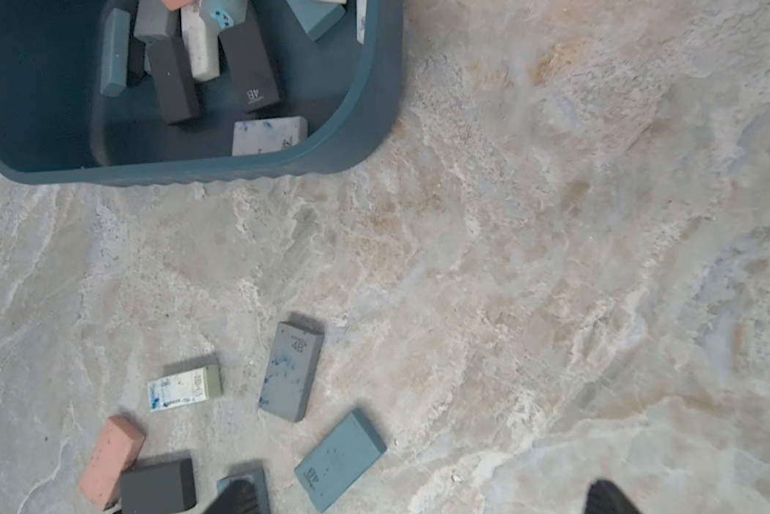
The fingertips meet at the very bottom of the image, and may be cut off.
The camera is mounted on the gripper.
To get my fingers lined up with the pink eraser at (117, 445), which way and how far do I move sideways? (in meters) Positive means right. -0.181
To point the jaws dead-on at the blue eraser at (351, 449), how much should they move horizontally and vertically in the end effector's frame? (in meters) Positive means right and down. (-0.038, 0.113)
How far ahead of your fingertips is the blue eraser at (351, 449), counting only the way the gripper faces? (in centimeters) 11.0
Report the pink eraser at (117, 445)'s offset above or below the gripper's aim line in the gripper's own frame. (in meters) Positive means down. 0.147
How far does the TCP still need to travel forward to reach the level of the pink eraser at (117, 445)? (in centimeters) 14.1
